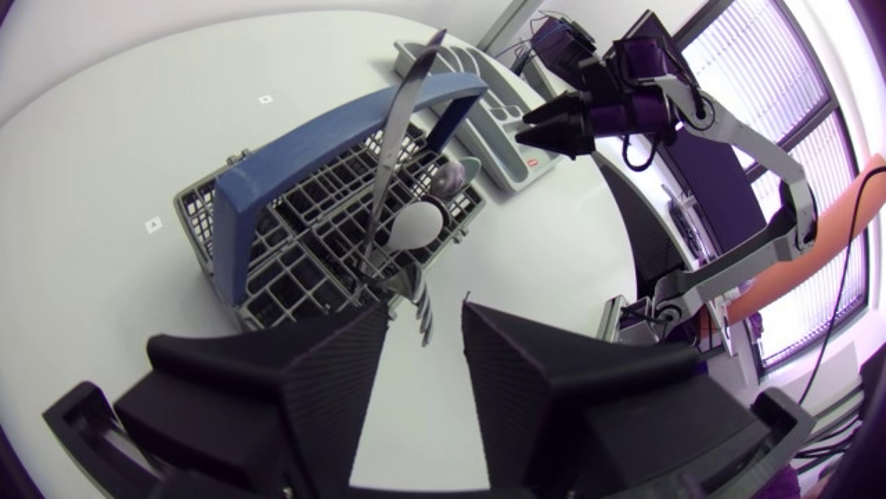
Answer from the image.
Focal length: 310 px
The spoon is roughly 34 millimeters across.
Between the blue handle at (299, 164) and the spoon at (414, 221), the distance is 104 millimeters.
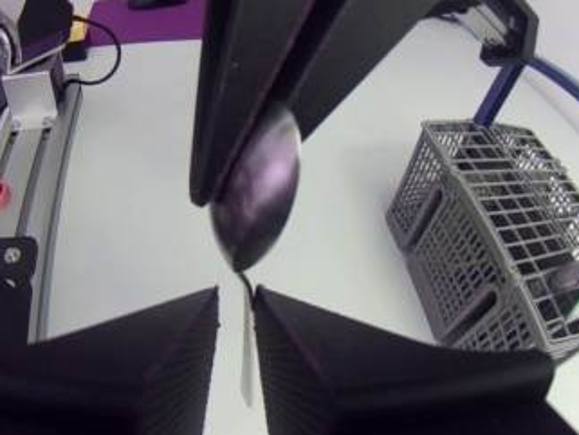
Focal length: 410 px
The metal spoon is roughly 14 millimeters across.
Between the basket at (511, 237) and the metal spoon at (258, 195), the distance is 250 millimeters.
